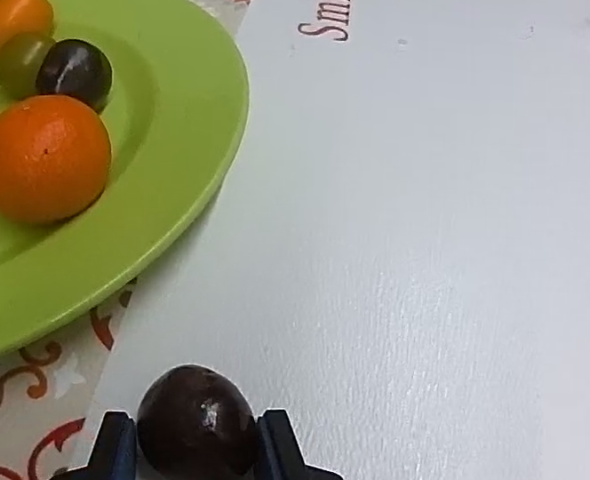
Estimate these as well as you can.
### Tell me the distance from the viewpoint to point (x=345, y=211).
176 millimetres

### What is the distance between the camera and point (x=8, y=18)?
197 millimetres

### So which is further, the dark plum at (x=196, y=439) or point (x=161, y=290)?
point (x=161, y=290)

